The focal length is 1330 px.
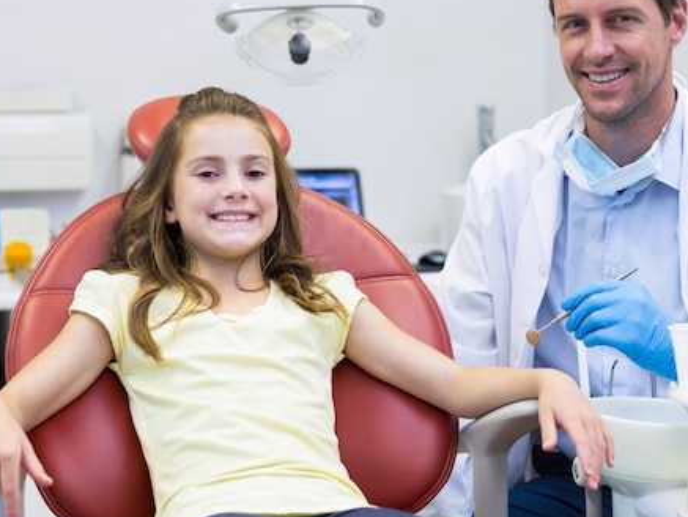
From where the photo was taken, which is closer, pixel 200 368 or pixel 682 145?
pixel 200 368

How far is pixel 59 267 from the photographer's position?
5.51ft

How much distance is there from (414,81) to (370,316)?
152cm

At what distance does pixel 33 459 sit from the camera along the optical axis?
136 centimetres

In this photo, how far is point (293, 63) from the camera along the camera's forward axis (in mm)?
2001

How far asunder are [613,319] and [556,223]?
33 cm

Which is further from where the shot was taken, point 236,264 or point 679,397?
point 236,264

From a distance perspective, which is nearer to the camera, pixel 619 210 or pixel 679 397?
pixel 679 397

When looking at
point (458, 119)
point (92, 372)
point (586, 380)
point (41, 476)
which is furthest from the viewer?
point (458, 119)

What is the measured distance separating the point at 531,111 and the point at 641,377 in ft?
4.78

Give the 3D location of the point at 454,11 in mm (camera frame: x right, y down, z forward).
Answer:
(264, -590, 3159)

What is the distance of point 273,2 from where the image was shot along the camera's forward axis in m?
1.94

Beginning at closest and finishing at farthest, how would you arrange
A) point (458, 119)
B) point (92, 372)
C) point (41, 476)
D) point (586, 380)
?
point (41, 476), point (92, 372), point (586, 380), point (458, 119)

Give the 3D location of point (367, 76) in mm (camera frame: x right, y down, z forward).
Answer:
(56, -430, 3124)

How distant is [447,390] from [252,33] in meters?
0.65

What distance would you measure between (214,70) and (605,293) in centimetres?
155

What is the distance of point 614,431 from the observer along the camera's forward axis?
1468mm

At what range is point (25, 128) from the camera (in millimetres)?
2823

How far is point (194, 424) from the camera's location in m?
1.57

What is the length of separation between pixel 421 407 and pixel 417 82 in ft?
5.18

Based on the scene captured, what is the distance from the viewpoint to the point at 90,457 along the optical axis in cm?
157

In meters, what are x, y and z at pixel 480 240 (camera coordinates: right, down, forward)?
(0.21, -0.03, 2.03)

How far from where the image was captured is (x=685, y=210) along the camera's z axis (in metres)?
1.85
